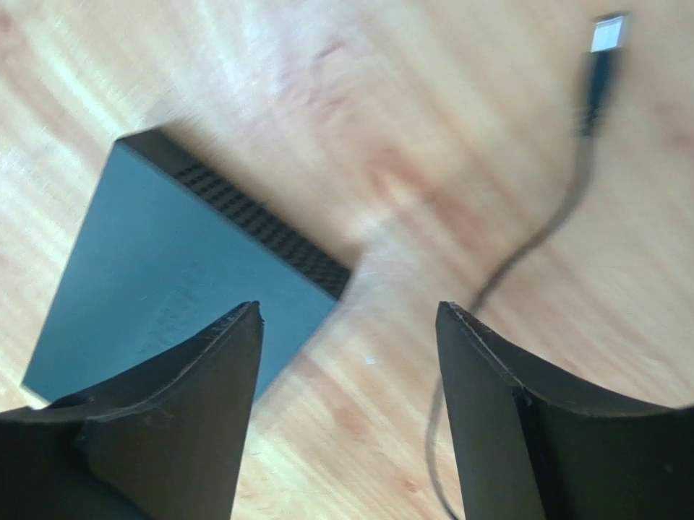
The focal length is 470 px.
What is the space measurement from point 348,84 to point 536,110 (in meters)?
0.06

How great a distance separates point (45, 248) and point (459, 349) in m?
0.21

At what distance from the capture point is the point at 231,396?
11.5 centimetres

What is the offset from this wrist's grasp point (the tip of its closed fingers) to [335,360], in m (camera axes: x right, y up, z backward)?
(-0.005, -0.030, -0.067)

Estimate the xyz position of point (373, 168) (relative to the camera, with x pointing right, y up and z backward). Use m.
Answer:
(0.010, 0.034, -0.172)

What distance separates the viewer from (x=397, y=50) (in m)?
0.15

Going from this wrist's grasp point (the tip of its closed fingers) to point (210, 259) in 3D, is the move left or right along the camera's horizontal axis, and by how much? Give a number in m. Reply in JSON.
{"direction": "left", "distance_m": 0.052}

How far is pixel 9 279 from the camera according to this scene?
0.24 metres

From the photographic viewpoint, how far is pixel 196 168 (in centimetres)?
18.2

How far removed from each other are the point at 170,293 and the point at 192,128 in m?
0.07

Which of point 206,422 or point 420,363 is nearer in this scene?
point 206,422

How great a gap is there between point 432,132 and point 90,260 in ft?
0.48

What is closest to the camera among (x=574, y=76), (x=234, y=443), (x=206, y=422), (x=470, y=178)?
(x=206, y=422)

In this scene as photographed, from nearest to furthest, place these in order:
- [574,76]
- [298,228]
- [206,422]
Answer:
[206,422] < [574,76] < [298,228]

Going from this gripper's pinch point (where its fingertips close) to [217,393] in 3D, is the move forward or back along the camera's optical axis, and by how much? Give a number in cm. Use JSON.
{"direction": "back", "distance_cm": 4.6}

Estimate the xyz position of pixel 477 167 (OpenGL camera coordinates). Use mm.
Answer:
(46, 33, -163)

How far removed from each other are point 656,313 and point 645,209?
42 millimetres

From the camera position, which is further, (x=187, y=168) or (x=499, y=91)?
(x=187, y=168)

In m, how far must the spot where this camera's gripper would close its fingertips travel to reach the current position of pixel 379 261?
0.04

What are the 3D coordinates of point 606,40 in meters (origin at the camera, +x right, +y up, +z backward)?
(0.077, 0.066, -0.137)

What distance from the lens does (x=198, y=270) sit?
0.594ft

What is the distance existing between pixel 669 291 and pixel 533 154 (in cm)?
7.1

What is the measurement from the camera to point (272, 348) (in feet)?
0.62

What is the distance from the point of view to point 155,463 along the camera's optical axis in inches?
2.83

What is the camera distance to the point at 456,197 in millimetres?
170

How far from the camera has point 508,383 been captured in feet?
0.27

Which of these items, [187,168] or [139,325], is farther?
[139,325]
